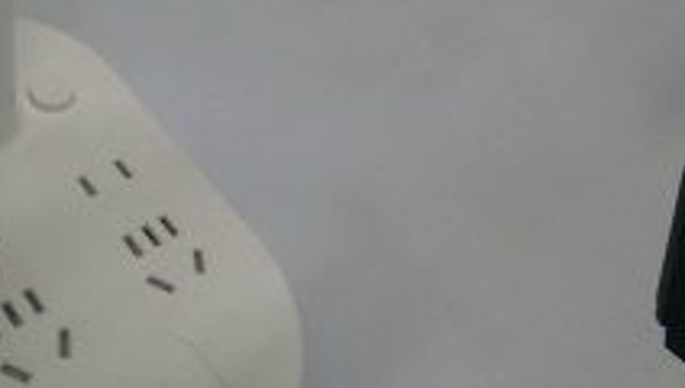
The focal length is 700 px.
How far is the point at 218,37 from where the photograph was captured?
0.303m

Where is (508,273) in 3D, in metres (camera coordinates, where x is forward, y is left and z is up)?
(0.283, -0.063, -0.030)

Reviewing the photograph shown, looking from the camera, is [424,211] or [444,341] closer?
[444,341]

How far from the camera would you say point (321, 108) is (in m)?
0.299

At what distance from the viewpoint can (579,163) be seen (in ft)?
1.094

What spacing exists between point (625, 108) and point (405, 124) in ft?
0.421

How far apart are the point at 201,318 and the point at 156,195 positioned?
0.133 ft

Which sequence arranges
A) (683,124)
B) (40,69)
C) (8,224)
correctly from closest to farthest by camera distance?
(8,224), (40,69), (683,124)

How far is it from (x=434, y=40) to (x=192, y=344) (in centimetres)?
21.7

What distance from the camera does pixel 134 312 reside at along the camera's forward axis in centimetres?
18.7

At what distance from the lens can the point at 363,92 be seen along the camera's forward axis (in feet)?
1.029

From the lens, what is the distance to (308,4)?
1.099 feet

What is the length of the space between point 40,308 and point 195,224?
0.051 m

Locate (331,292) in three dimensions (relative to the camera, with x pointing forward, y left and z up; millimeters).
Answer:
(251, 5, -34)

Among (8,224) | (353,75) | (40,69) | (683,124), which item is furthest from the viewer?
(683,124)

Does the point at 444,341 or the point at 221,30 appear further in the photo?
the point at 221,30

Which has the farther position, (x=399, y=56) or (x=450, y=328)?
(x=399, y=56)

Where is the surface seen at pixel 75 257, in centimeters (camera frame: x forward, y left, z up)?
(18.9, 7.4, -1.8)

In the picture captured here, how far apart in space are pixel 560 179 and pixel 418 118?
6.8 cm

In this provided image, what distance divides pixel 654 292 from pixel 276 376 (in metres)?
0.180

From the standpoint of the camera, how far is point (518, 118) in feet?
1.107

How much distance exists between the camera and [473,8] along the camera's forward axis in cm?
37.7

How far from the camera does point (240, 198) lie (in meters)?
0.260
